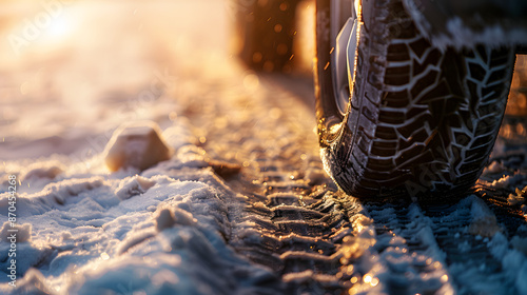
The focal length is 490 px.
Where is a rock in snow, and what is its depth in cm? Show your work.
Position in the image: (136, 146)
Edges: (105, 154), (163, 140)
Apparent span = sqrt((163 - 105)^2 + (154 - 140)^2) = 60 px
True span: about 9.5 cm
Depth = focal length * true span / apparent span = 490 * 9.5 / 60 = 77.6 cm
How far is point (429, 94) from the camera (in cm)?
52.6
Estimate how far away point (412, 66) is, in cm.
51.6
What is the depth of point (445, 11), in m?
0.471
